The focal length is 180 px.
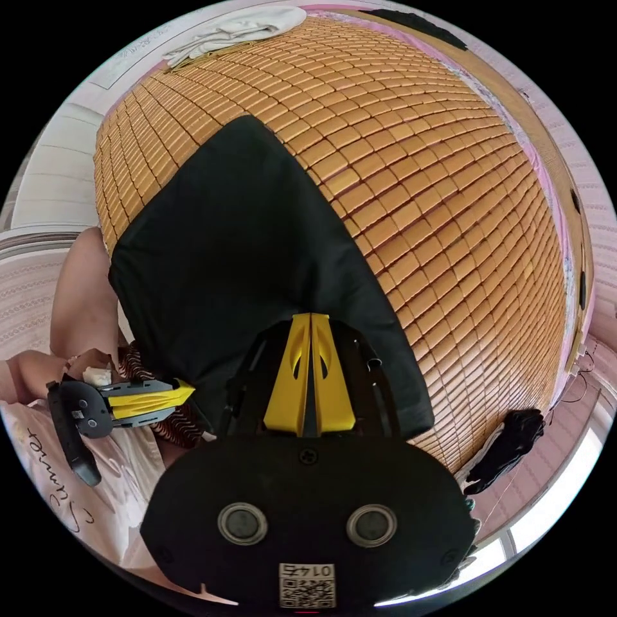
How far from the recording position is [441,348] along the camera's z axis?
17.8 centimetres

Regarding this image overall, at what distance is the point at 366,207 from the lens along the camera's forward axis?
15.3 cm

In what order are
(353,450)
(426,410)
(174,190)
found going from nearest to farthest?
(353,450)
(174,190)
(426,410)

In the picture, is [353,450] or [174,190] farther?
[174,190]

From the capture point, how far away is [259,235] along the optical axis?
0.154 metres

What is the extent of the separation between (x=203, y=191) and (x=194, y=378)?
0.223 meters

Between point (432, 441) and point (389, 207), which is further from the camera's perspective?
point (432, 441)

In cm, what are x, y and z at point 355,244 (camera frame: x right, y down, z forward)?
(4.1, -6.4, 15.4)

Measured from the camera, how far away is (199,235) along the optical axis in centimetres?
15.5

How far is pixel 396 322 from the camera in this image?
163 millimetres

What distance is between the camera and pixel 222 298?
170 mm

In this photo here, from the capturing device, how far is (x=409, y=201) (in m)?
0.148

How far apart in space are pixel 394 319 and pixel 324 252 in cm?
9.1

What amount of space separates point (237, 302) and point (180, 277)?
0.076m

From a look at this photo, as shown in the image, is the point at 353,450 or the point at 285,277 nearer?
the point at 353,450

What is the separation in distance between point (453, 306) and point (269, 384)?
20.9cm

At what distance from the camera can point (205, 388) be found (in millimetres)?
203

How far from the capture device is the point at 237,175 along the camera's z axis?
0.137m

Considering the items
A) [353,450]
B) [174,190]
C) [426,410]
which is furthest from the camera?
[426,410]

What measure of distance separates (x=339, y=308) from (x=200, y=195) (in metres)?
0.186

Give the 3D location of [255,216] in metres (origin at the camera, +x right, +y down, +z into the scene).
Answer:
(-0.051, -0.091, 0.149)

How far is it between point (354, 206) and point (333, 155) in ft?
0.201

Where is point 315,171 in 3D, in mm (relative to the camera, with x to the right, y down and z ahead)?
(5, -140, 145)
